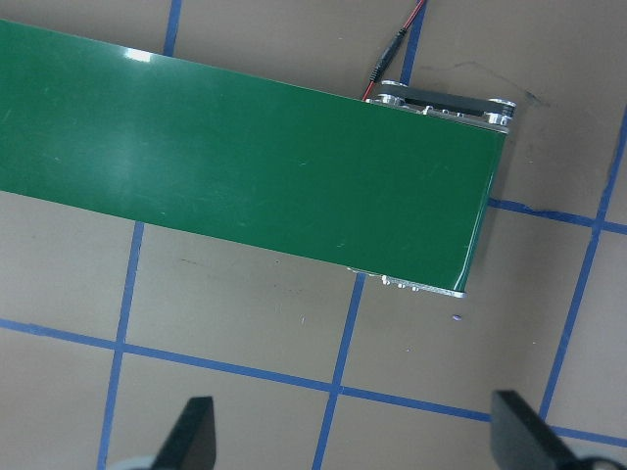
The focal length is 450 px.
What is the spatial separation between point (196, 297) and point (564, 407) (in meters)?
0.43

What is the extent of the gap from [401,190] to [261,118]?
0.460 feet

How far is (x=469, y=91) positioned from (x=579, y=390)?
1.166 ft

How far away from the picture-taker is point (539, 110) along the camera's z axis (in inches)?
18.46

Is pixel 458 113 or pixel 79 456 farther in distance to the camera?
pixel 79 456

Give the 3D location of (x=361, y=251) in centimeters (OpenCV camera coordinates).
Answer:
(4.0, 1.5, 41.3)

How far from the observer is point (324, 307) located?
0.50m

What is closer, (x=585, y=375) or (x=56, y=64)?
(x=56, y=64)

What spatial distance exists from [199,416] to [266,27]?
16.45 inches

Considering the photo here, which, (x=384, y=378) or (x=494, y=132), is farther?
(x=384, y=378)

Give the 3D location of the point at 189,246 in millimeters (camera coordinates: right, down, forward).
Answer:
(-137, 13, 486)

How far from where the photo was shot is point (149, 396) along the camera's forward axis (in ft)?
1.67

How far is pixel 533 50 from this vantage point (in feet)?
1.51

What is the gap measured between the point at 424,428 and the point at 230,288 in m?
0.27

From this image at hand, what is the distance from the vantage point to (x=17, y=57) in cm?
39.6

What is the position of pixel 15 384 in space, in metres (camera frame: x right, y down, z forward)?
(-0.340, 0.169, 0.507)

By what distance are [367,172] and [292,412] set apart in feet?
0.94

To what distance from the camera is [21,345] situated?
501mm

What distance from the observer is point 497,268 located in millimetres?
491

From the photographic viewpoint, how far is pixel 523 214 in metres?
0.48

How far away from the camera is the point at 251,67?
1.512 feet
